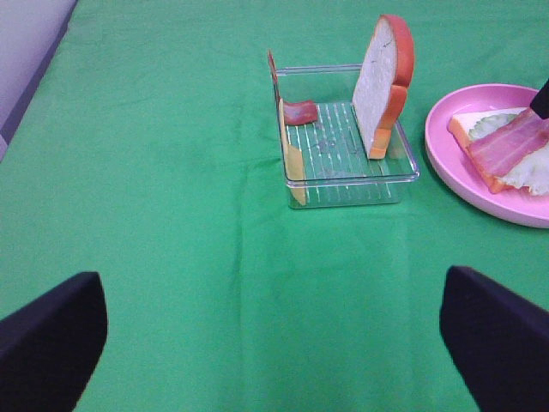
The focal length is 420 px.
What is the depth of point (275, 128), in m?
0.527
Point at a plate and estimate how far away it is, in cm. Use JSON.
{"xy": [515, 206], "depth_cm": 43.8}
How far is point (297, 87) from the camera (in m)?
0.545
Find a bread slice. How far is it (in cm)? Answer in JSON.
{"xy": [380, 93], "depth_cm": 44.4}
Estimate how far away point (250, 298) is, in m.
0.381
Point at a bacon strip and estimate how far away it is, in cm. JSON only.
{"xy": [498, 152], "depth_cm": 45.6}
